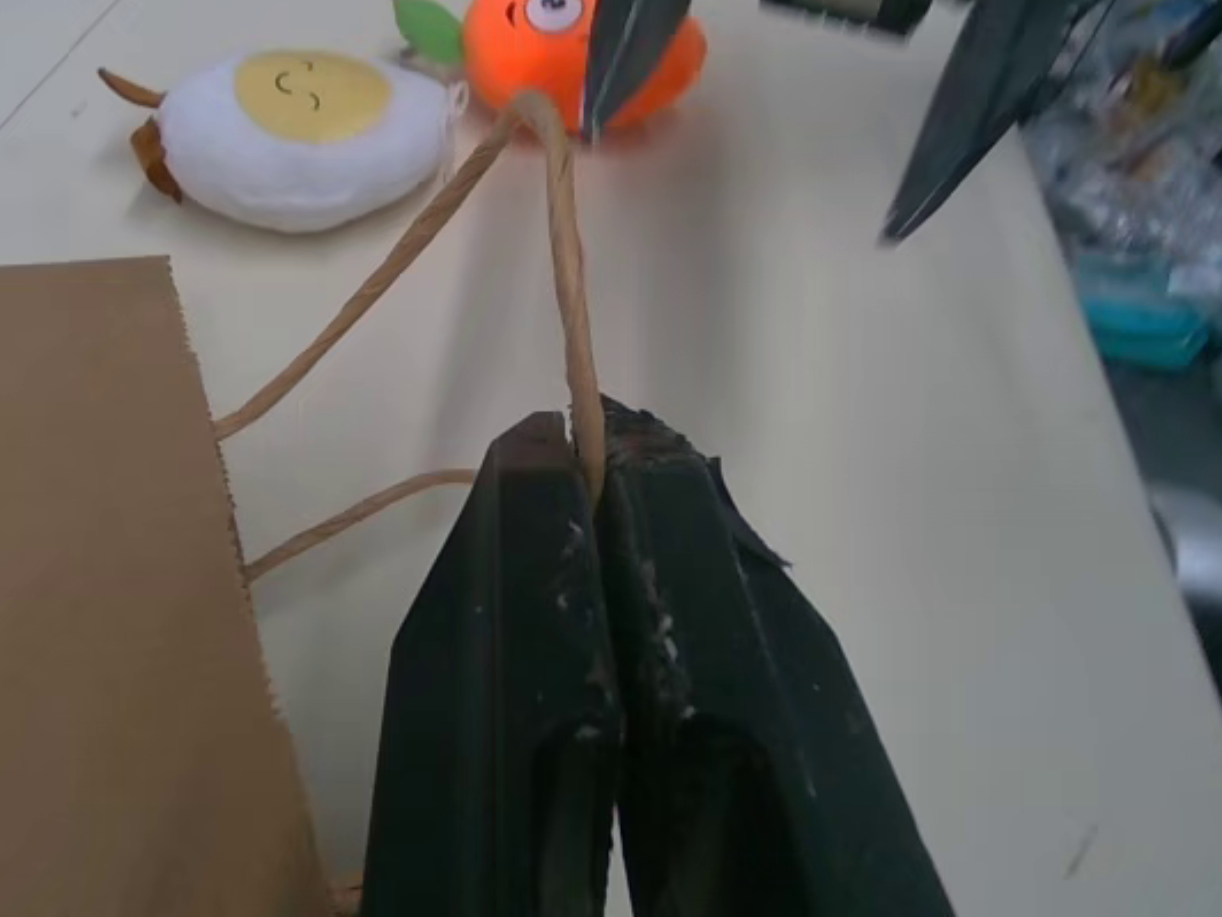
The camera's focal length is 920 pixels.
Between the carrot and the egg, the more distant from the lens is the carrot.
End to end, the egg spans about 10.1 cm.
